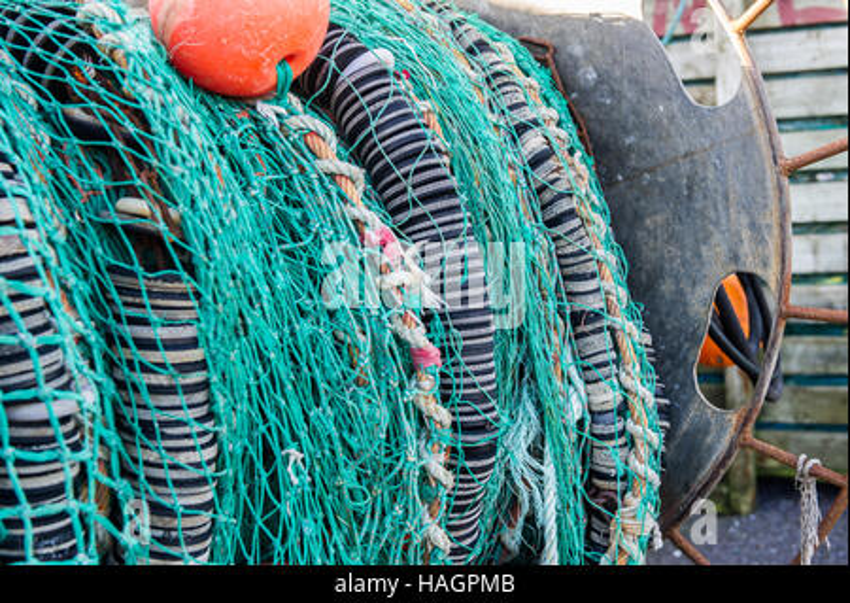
<question>What is the distance between the camera and the white rope near (550,511)? Report lengths in m.</question>
<answer>approx. 1.44m</answer>
<question>whats closer to the camera the black weighted rope near (425,225) or the spot at pixel (639,178)</question>
<answer>the black weighted rope near (425,225)</answer>
<question>closer one? the buoy float near (743,318) / the spot at pixel (108,201)</question>
<answer>the spot at pixel (108,201)</answer>
